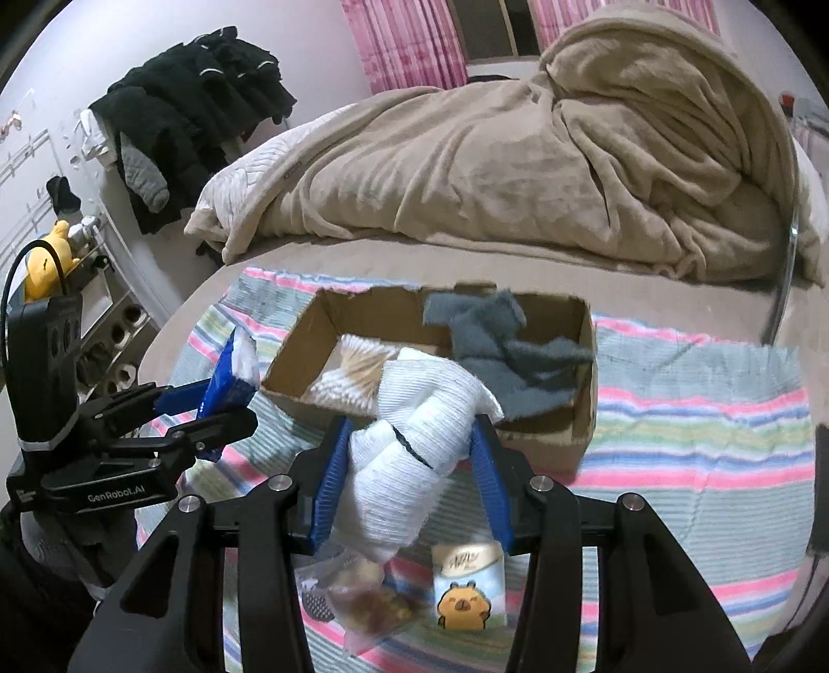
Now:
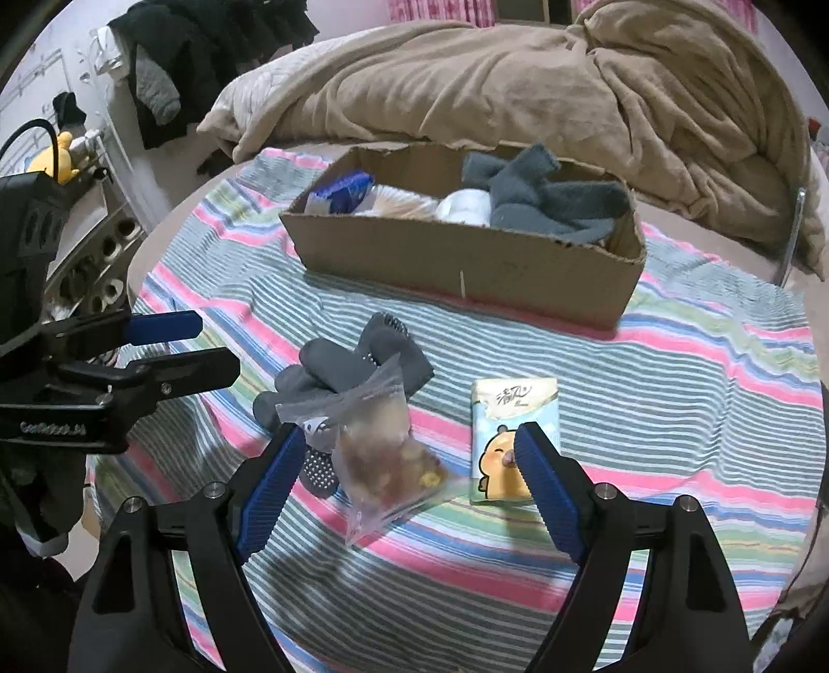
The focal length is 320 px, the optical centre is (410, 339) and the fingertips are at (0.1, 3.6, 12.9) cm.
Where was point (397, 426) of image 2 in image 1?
[373, 580]
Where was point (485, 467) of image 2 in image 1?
[442, 610]
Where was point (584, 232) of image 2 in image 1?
[546, 395]
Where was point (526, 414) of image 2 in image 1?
[474, 573]
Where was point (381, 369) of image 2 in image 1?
[354, 547]
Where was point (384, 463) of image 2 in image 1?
[366, 604]
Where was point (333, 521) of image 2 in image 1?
[335, 637]
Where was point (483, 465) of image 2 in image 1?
[440, 609]
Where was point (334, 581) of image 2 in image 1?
out of view
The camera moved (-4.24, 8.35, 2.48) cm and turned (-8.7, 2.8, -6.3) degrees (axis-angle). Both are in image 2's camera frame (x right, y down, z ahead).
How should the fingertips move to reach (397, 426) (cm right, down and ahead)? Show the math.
In image 1: (373, 580)
Lens distortion: too large to triangulate
Depth by eye ≈ 16.0 cm
Right of the camera ≈ -0.6 cm
Down from the camera ≈ 4.5 cm
Offset = (right, down, depth) − fingertips = (-0.6, 4.5, 16.0) − (0.1, 3.6, 12.9) = (-0.7, 0.9, 3.1) cm
If I closed now, would that point be between the fingertips? no
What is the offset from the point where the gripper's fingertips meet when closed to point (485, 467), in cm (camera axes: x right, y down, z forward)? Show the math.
In image 1: (442, 610)
Lens distortion: too large to triangulate
Depth by eye ≈ 14.5 cm
Right of the camera ≈ 3.7 cm
Down from the camera ≈ 6.3 cm
Offset = (right, down, depth) − fingertips = (3.7, 6.3, 14.5) − (0.1, 3.6, 12.9) = (3.6, 2.7, 1.6) cm
If I closed now, would that point be between the fingertips? no
